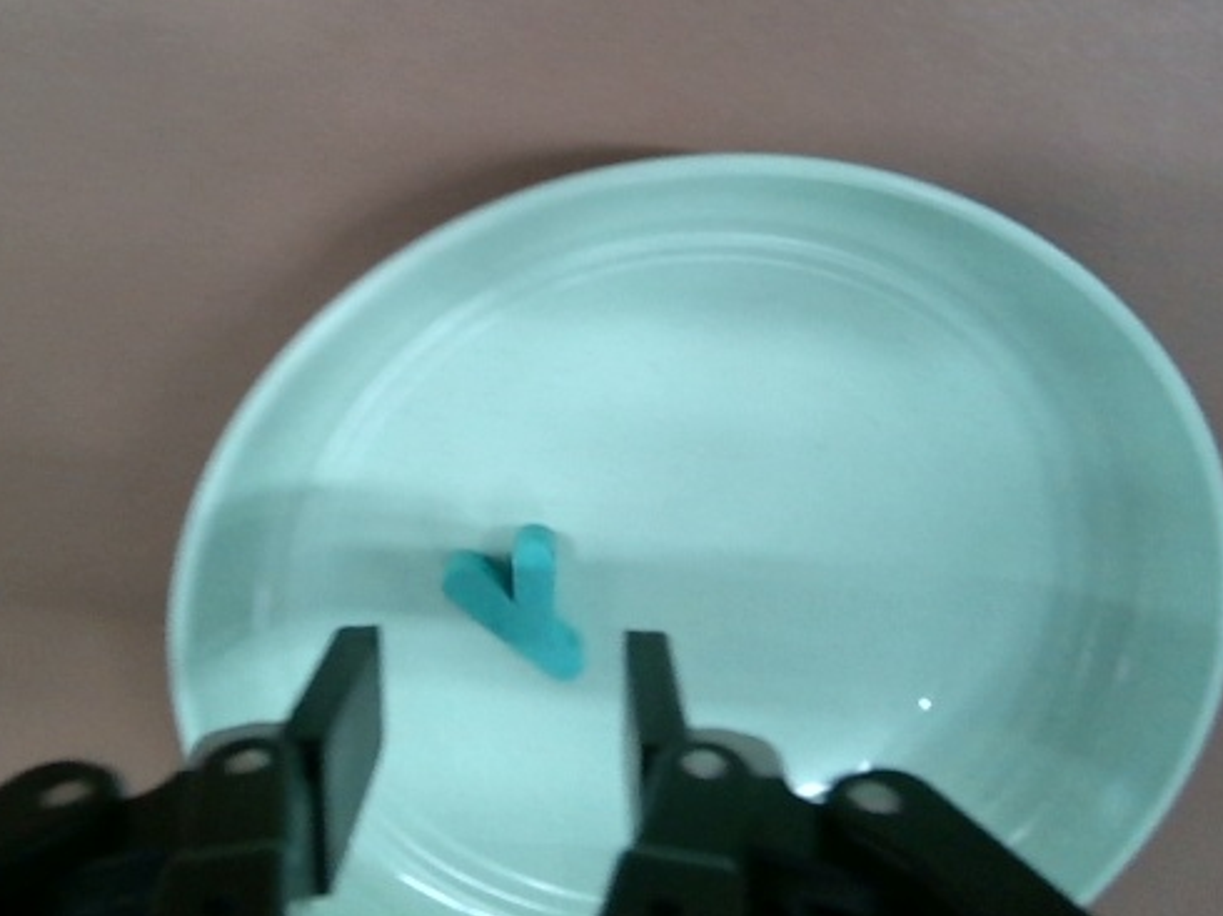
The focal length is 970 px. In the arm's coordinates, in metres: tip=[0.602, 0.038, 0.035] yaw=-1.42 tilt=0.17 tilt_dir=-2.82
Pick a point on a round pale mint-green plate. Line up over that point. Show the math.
Round pale mint-green plate: at (832, 433)
Where the gripper would land: (509, 599)
Gap right in the image ≈ 0.064 m
Gap up in the image ≈ 0.032 m
Image right, in the arm's axes = (cos(yaw), sin(yaw)) = (cos(-1.42), sin(-1.42)) = (0.150, -0.989)
Image up, in the arm's axes = (-sin(yaw), cos(yaw)) = (0.989, 0.150)
Move = gap right · image right + gap up · image up = 0.064 · (0.150, -0.989) + 0.032 · (0.989, 0.150) = (0.041, -0.058) m
New position = tip + move = (0.602, 0.038) + (0.041, -0.058) = (0.643, -0.020) m
Distance to move = √(0.041² + (-0.058)²) = 0.071 m
Lined up already (within 0.02 m)? 0.071 ≥ 0.02, so no
